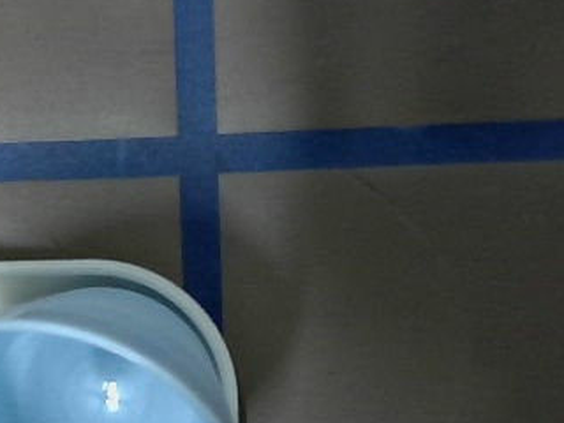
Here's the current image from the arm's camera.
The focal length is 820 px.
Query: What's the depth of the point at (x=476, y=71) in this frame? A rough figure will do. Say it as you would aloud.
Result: two hundred six millimetres
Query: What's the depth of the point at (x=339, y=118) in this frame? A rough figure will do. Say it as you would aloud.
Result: two hundred five millimetres
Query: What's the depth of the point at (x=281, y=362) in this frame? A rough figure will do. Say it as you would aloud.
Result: two hundred eleven millimetres
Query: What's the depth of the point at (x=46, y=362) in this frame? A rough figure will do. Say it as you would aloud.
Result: two hundred three millimetres
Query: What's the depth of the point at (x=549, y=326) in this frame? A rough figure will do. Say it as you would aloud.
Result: two hundred thirteen millimetres
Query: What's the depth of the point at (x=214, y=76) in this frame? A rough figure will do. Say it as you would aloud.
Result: two hundred two millimetres
